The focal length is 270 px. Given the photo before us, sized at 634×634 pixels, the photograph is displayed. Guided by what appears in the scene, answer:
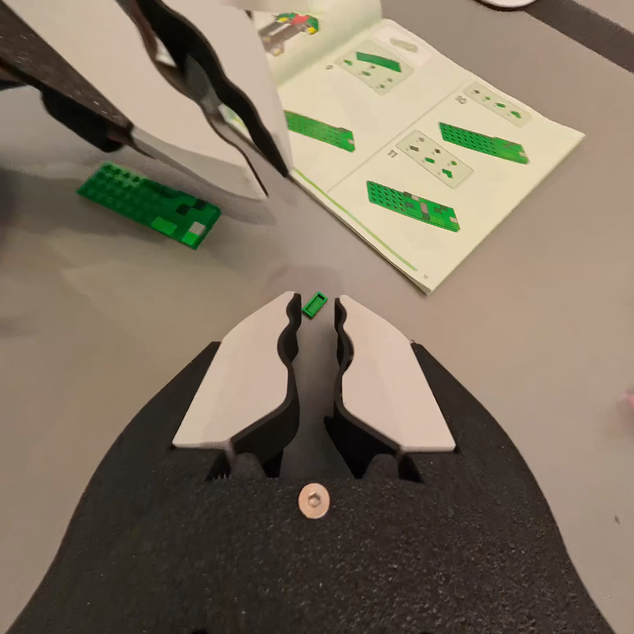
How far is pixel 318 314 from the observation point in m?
0.162

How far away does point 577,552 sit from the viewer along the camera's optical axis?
126 millimetres

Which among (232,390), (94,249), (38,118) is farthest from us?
(38,118)

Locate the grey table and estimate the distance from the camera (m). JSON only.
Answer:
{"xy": [480, 343], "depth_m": 0.156}

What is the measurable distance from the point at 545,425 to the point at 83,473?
24.4 cm

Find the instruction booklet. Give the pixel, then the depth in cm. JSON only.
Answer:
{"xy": [394, 154], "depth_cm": 19.4}

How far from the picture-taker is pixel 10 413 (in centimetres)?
14.5

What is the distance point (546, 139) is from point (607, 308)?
0.430ft

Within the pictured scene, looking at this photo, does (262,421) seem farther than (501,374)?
No

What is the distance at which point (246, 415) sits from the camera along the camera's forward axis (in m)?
0.069

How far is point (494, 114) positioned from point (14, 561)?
15.64 inches

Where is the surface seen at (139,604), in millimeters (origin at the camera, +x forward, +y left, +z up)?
(38, 25, -41)

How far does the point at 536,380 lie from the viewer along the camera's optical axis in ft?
0.490

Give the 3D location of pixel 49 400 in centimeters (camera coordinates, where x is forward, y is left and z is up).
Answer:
(14.7, 14.8, -4.6)

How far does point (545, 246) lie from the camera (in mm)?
174

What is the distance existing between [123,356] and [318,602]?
0.162 meters

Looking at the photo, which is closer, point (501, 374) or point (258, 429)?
point (258, 429)

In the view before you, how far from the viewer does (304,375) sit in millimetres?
151

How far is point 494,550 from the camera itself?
0.143 ft
